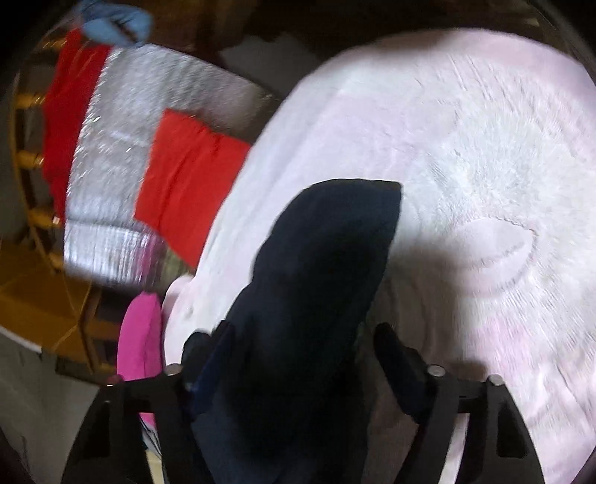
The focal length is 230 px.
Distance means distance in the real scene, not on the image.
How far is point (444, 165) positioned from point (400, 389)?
12.3cm

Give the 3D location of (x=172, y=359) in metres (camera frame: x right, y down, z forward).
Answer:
(-0.333, 0.251, 0.483)

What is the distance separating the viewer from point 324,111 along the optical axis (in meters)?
0.230

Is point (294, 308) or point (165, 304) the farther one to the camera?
point (165, 304)

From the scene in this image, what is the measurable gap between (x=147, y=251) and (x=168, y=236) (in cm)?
27.6

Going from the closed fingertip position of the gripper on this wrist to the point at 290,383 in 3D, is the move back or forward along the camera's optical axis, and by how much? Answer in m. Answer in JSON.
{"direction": "back", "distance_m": 0.028}

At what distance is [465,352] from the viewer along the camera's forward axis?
0.266 ft

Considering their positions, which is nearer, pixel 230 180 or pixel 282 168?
pixel 282 168

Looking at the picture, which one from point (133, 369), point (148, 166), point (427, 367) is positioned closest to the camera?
point (427, 367)

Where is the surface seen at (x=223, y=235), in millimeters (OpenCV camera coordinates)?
(-148, -51, 415)

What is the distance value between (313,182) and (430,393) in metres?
0.195

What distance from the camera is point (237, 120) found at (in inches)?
24.60

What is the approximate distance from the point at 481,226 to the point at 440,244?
2.5cm

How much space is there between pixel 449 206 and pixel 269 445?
15.6 centimetres

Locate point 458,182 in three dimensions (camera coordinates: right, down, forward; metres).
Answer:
(0.088, -0.044, 0.101)

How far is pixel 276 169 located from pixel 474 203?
25.5 centimetres

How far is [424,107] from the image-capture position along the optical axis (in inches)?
4.86

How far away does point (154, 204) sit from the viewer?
60.6 cm

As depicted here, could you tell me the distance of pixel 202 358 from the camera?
0.078 metres

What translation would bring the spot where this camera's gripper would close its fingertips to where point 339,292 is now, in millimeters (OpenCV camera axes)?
(18, -21, -19)

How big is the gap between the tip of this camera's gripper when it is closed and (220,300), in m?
0.251

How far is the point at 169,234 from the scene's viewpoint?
61.6cm

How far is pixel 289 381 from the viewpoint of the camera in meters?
0.101

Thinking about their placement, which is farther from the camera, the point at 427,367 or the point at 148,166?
the point at 148,166

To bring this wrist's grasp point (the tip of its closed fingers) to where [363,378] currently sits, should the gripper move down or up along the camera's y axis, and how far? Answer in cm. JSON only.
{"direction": "down", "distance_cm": 3.3}

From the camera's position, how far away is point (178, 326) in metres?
0.490

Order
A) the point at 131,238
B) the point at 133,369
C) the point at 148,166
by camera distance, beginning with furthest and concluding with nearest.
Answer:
the point at 131,238 → the point at 148,166 → the point at 133,369
